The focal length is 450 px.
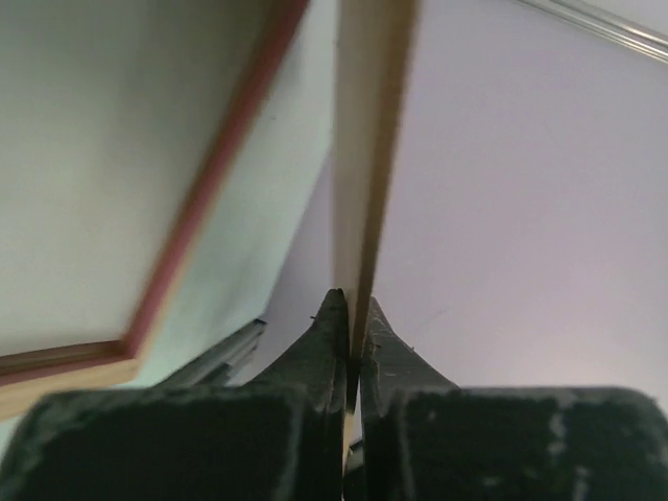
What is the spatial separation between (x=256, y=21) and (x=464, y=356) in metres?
0.690

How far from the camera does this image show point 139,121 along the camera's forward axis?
0.699 feet

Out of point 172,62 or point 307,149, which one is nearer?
point 172,62

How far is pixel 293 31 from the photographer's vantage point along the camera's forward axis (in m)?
0.317

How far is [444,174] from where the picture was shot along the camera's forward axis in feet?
2.642

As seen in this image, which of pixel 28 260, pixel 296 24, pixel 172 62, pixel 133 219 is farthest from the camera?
pixel 296 24

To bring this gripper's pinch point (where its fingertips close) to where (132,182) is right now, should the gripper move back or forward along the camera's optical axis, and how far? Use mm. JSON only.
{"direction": "forward", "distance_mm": 79}

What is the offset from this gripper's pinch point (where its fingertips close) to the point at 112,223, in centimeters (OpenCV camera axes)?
(-11.6, -3.1, 7.7)

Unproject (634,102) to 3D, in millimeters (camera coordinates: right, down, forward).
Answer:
(543, -268, 771)

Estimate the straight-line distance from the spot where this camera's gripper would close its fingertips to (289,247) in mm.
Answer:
685

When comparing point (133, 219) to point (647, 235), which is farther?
point (647, 235)

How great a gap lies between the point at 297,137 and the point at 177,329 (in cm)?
26.1

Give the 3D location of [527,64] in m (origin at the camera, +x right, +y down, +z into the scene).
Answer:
(0.352, -0.338, 0.788)

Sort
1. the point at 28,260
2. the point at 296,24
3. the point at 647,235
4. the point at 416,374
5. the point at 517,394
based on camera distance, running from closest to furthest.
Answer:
1. the point at 517,394
2. the point at 416,374
3. the point at 28,260
4. the point at 296,24
5. the point at 647,235

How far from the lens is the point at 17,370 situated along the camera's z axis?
0.631 ft

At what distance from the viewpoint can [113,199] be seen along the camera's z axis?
218mm

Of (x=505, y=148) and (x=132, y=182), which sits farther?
(x=505, y=148)

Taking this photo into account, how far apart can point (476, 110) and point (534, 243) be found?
0.872 feet

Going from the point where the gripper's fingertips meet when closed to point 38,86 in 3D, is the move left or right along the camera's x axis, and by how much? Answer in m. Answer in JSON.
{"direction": "left", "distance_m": 0.104}

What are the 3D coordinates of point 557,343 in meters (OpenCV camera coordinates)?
(0.413, 0.172, 0.797)

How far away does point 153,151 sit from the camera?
23.7 cm

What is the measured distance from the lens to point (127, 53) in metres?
0.187

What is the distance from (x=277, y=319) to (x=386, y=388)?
784 millimetres

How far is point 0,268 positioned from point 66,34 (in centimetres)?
8.5

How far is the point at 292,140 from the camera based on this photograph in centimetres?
50.8

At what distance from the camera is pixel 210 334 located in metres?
0.507

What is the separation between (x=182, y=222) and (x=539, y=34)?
0.772 m
